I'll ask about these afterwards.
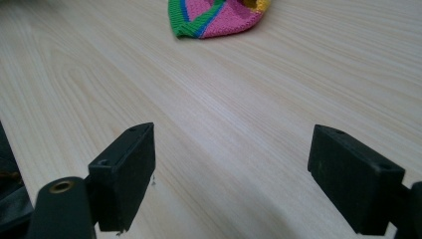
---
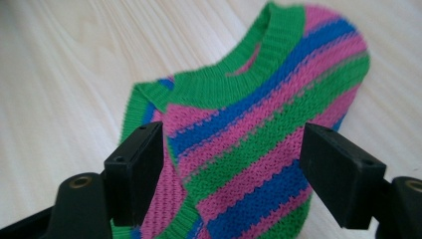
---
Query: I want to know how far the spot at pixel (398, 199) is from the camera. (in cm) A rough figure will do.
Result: The spot at pixel (398, 199) sits about 6 cm away.
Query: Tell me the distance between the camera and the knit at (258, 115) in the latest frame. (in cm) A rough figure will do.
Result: 14 cm or so.
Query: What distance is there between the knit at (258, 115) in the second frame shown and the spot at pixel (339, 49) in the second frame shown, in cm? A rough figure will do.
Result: That's roughly 7 cm.
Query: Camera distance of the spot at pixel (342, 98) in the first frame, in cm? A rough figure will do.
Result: 17 cm or so.
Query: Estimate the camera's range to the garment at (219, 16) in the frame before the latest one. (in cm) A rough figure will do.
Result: The depth is 24 cm.
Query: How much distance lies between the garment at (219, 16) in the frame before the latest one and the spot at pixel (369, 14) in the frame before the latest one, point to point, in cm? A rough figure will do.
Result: Close to 17 cm.
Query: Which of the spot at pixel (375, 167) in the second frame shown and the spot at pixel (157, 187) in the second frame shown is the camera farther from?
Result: It would be the spot at pixel (157, 187) in the second frame shown.
